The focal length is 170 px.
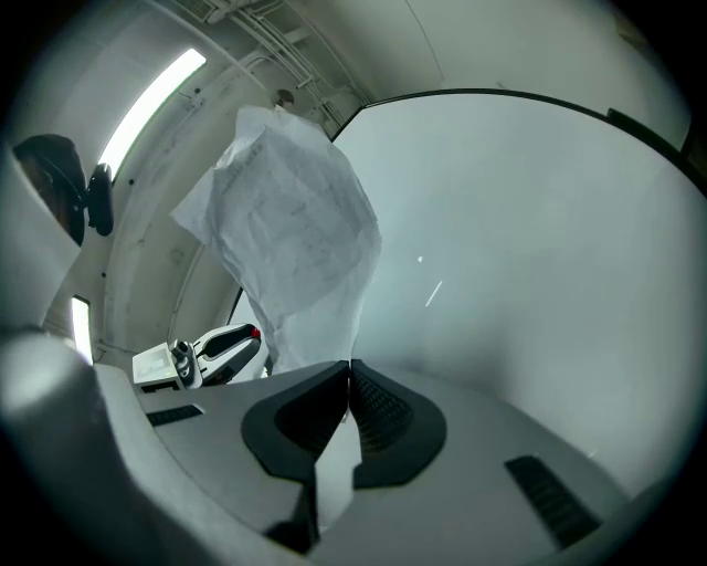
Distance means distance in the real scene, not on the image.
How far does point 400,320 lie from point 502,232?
0.13m

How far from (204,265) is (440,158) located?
196.7 cm

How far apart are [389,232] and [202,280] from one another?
198.5cm

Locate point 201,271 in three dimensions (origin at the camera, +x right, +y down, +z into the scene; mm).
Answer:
(-1517, -103, 1335)

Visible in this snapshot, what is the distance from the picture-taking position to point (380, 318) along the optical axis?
0.17 meters

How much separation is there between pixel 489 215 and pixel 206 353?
1.384 feet

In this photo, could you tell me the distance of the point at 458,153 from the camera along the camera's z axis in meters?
0.16

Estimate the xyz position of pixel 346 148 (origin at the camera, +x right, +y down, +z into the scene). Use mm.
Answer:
(-14, -292, 309)

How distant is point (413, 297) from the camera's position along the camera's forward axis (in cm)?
15.5

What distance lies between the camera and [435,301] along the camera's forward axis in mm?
142

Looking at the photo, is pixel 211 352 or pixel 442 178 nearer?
pixel 442 178

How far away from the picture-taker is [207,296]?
1.48m

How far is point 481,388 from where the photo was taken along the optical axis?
101 mm

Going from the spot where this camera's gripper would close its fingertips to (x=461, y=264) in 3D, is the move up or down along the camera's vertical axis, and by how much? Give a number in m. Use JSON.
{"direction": "up", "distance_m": 0.069}

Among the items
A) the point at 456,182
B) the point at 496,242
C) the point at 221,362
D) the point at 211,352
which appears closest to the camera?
the point at 496,242

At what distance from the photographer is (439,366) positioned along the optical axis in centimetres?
12.5

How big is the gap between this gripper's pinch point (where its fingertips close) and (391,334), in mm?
68

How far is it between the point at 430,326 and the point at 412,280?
1.89 inches

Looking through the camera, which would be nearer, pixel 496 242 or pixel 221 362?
pixel 496 242

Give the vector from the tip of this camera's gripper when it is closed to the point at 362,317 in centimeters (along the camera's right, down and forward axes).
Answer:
(1.8, -1.3, 7.3)

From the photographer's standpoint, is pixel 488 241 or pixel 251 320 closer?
pixel 488 241

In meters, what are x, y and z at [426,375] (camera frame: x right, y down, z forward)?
(0.065, 0.082, 0.128)

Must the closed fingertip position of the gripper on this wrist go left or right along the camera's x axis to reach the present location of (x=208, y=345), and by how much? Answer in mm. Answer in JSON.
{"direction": "left", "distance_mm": 234}

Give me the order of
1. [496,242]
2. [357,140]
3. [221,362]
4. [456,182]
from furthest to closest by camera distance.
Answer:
[357,140] → [221,362] → [456,182] → [496,242]

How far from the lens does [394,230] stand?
0.19m

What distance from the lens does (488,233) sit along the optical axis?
0.13 metres

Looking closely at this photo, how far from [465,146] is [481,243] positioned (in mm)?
148
